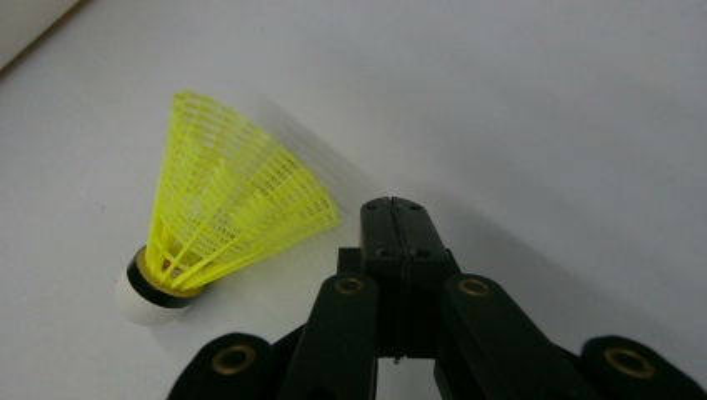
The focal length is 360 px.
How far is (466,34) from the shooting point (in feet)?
0.522

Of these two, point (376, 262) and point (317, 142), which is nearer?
point (376, 262)

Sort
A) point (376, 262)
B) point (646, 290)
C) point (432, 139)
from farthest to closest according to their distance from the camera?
point (432, 139) > point (646, 290) > point (376, 262)

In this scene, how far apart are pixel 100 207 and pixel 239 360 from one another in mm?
154

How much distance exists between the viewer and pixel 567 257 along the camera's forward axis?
0.121 meters

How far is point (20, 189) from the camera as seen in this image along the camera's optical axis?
18.6cm

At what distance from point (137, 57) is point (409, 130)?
0.160 m

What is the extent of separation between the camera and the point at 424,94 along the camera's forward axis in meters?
0.154

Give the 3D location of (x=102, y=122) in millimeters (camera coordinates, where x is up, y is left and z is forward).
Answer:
(41, 132, 189)

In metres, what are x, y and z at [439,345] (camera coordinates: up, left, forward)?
(-0.030, -0.018, 0.075)

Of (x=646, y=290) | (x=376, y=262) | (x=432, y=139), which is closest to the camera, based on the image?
(x=376, y=262)

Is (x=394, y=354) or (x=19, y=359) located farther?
(x=19, y=359)

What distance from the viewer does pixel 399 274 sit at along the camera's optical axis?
76mm

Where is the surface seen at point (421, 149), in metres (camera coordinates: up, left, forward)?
(0.020, -0.027, 0.146)

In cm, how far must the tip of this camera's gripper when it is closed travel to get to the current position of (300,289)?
4.6

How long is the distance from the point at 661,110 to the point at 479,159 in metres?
0.066

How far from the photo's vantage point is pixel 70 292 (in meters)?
0.159

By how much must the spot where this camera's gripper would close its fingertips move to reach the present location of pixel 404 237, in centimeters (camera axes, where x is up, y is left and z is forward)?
(-0.2, -0.3, -2.8)

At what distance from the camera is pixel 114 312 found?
0.494 ft

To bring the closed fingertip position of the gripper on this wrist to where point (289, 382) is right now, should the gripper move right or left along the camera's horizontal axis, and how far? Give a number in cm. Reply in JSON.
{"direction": "left", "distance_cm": 1.7}

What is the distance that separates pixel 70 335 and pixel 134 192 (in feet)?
0.214

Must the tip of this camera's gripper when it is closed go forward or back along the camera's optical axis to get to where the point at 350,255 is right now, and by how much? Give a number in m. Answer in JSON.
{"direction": "back", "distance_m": 0.021}

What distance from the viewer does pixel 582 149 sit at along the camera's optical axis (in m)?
0.132

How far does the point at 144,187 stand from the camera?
0.169 m

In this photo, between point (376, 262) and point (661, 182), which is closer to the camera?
point (376, 262)

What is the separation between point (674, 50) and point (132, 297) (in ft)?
0.710

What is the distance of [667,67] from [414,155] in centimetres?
9.9
